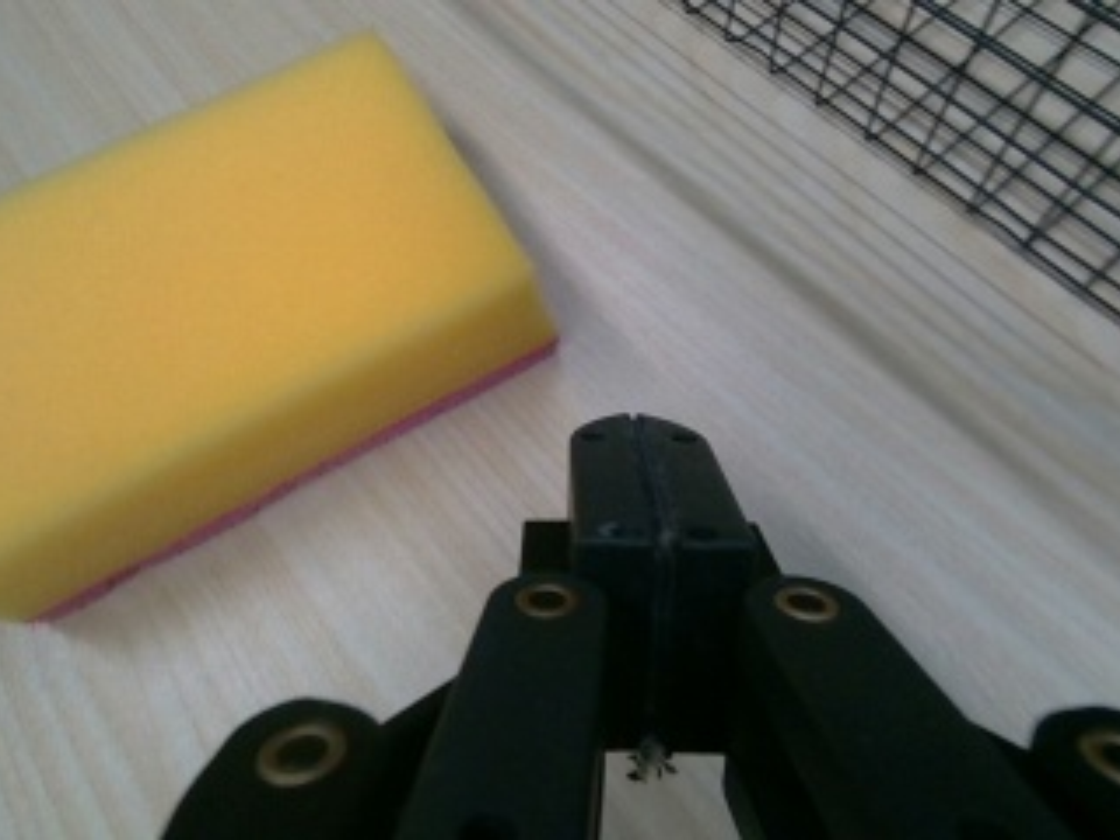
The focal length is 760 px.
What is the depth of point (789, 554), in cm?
13.2
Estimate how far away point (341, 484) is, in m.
0.145
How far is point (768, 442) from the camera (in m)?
0.139
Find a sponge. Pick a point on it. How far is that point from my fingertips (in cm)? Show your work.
Where the fingertips would meet: at (615, 464), depth ≈ 11.2 cm
Sponge: at (180, 316), depth ≈ 12.6 cm
Forward = object depth − fingertip depth = 12.6 − 11.2 = 1.4 cm
Right of the fingertips ≈ -7.1 cm
Down from the fingertips ≈ -2.4 cm
Straight-line distance = √(forward² + right² + down²) = √(1.4² + (-7.1)² + (-2.4)²) = 7.6 cm
